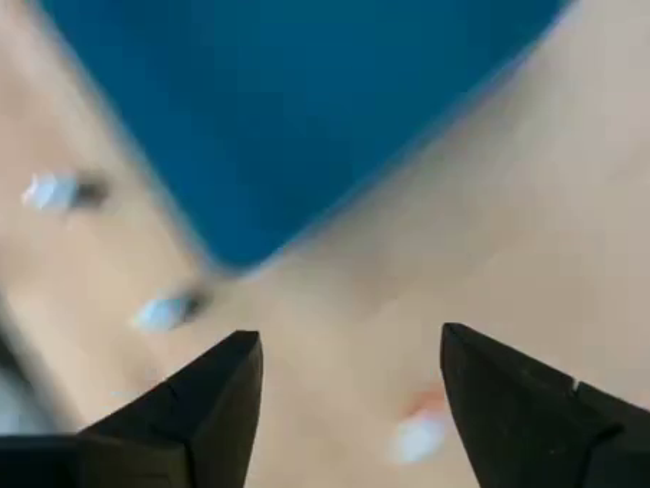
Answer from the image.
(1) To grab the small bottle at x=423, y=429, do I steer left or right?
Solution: right
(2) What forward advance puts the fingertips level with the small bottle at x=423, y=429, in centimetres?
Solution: 11.3
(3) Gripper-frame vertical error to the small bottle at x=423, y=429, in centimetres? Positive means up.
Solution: -12.3
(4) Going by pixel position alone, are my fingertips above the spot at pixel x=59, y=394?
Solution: yes
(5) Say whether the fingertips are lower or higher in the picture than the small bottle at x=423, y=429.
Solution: higher
